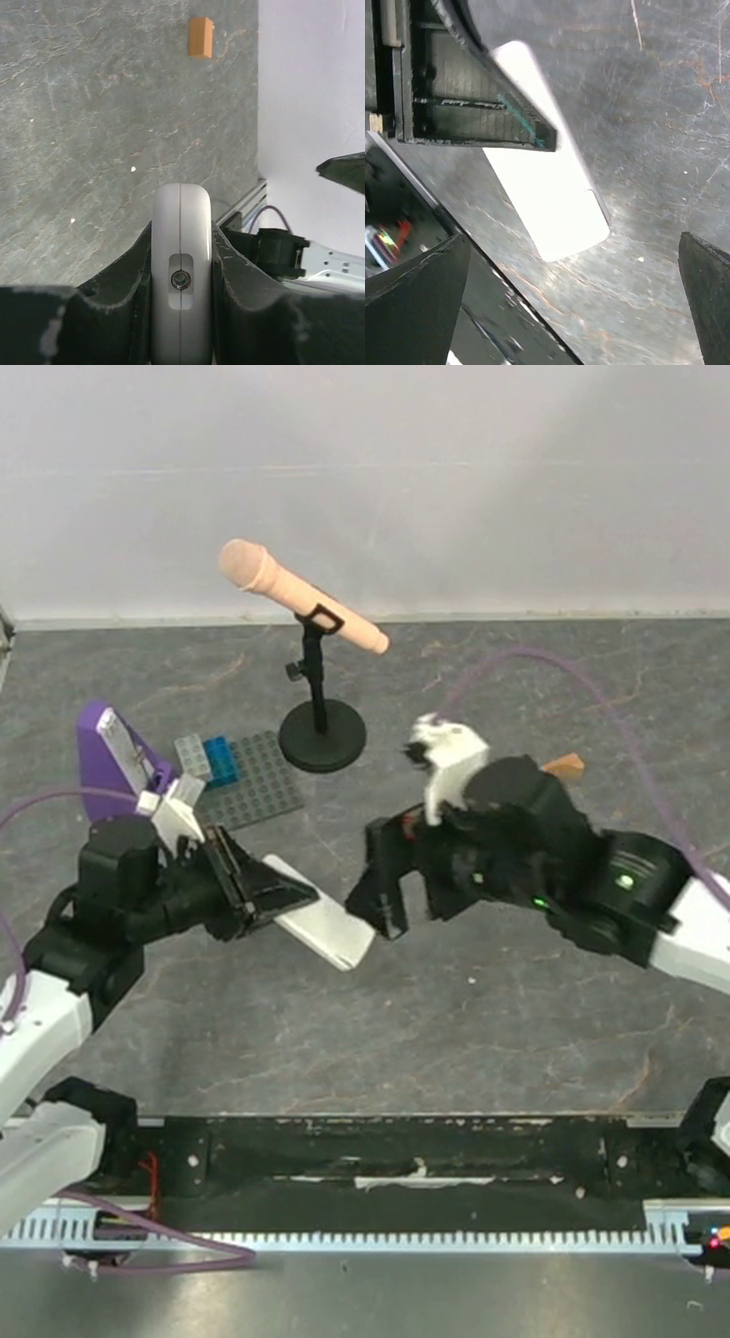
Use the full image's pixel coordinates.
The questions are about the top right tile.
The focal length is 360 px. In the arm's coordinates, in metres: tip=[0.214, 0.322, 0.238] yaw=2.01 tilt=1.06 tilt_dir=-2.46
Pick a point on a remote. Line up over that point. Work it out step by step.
Remote: pixel (554, 195)
Spot straight below the gripper: (664, 242)
Gap right in the picture: about -0.040 m
Gap up in the picture: about 0.030 m
Picture right, in the arm's axes = (cos(yaw), sin(yaw)) = (cos(2.01), sin(2.01)) = (-0.425, 0.905)
Picture up, in the arm's axes = (-sin(yaw), cos(yaw)) = (-0.905, -0.425)
Move = gap right * picture right + gap up * picture up = -0.040 * (-0.425, 0.905) + 0.030 * (-0.905, -0.425) = (-0.010, -0.049) m
Target = tip + move = (0.214, 0.322) + (-0.010, -0.049) = (0.204, 0.273) m
Length of the move = sqrt((-0.010)^2 + (-0.049)^2) = 0.050 m
Lined up to begin with (within 0.02 m)? 0.050 >= 0.02, so no
